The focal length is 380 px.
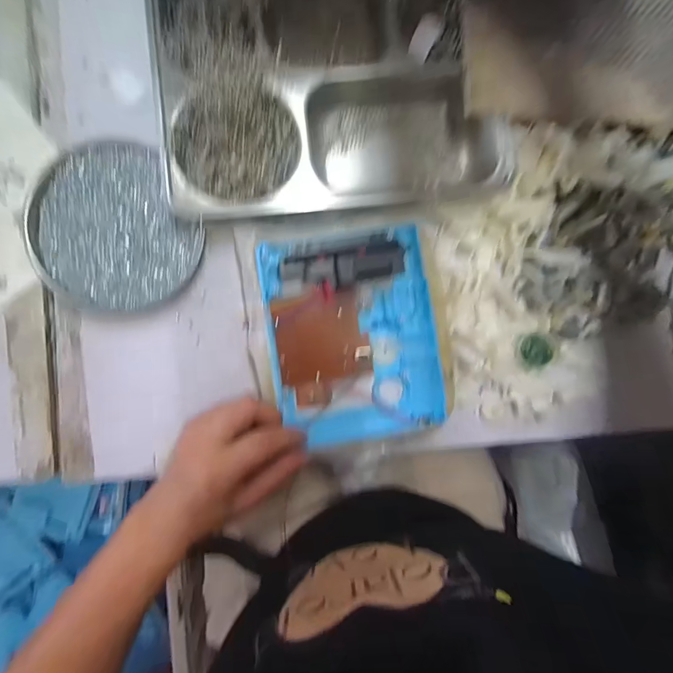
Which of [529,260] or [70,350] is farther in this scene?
[529,260]

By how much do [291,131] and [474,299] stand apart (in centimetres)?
21.6

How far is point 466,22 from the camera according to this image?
0.979 ft

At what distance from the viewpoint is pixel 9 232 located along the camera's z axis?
0.935 ft

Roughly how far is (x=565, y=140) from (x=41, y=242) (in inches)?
17.36

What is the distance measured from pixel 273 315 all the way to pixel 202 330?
74 mm

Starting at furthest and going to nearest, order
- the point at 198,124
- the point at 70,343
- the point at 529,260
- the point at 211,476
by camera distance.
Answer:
the point at 529,260, the point at 70,343, the point at 198,124, the point at 211,476

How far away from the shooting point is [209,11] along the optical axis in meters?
0.270

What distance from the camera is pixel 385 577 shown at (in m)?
0.237

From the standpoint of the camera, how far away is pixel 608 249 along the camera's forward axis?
0.368m

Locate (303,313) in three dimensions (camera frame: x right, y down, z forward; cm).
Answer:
(-2.8, -1.9, 30.0)

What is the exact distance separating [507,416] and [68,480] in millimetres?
391

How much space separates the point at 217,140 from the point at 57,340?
0.699 ft

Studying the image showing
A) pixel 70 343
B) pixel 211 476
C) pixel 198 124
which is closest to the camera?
pixel 211 476

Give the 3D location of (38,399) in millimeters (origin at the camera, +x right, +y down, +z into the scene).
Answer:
(-248, 52, 299)

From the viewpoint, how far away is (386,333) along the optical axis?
320mm

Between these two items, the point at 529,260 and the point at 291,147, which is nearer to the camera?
the point at 291,147

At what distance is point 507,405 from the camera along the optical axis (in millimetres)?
365

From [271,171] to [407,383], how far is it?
0.205 metres

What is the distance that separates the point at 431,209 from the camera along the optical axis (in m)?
0.341

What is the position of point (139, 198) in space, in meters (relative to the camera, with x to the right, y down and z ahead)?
(-0.166, -0.116, 0.299)

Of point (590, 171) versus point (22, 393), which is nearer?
point (22, 393)

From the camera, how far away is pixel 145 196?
0.982ft
